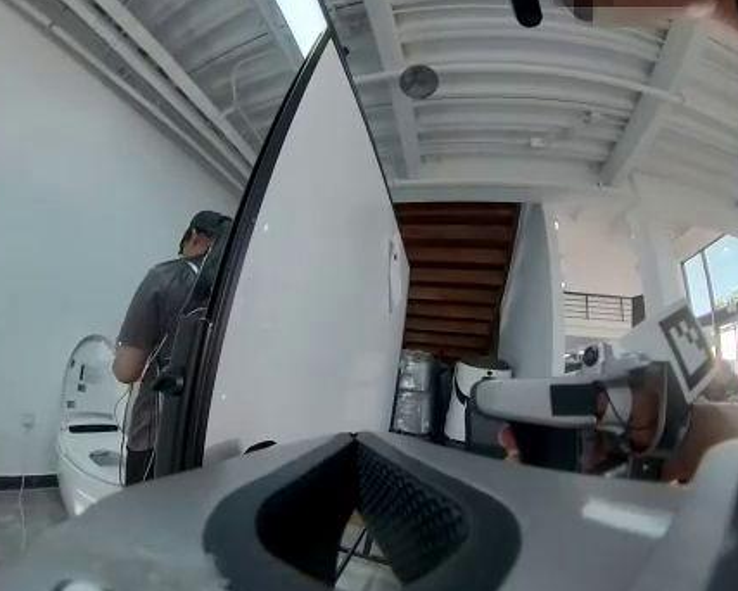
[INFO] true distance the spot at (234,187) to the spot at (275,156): 243 cm
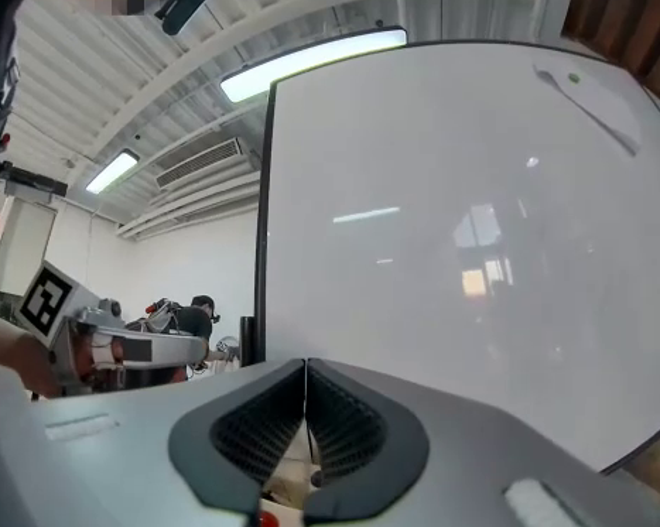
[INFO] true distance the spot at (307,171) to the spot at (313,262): 16 cm
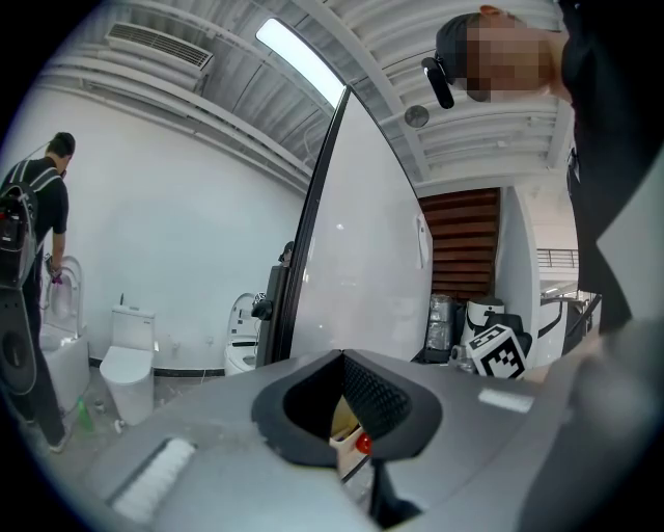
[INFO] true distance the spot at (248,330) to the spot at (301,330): 156 cm
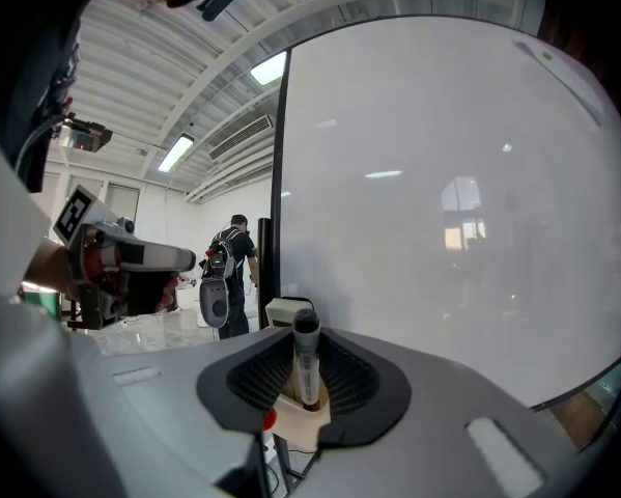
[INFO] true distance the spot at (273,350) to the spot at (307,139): 29 cm
